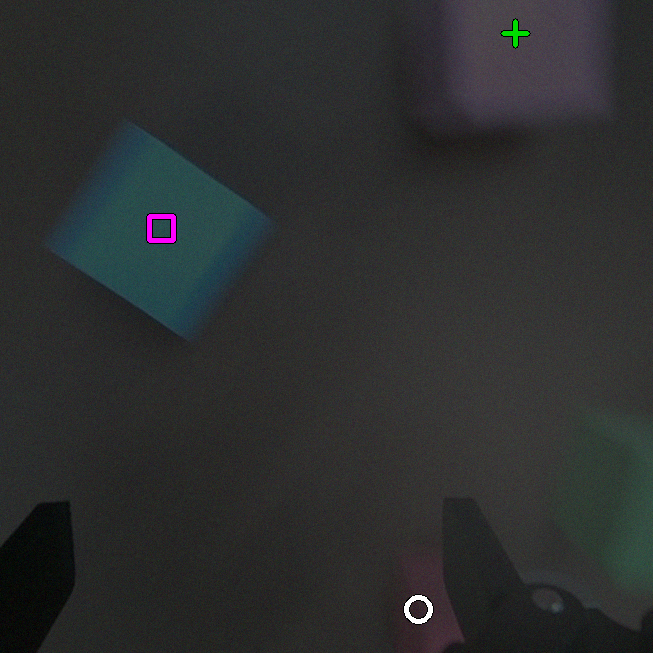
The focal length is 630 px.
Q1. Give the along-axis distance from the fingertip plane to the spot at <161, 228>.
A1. ~8.9 centimeters

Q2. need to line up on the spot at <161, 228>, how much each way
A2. left by 4.2 centimeters and up by 7.0 centimeters

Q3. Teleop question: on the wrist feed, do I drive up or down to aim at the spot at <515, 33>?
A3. up

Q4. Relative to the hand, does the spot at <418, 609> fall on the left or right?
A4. right

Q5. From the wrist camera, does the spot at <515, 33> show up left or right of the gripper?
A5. right

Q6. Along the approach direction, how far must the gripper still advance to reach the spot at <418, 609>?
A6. ~13.6 centimeters

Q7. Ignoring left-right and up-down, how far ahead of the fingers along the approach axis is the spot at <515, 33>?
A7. ~9.9 centimeters

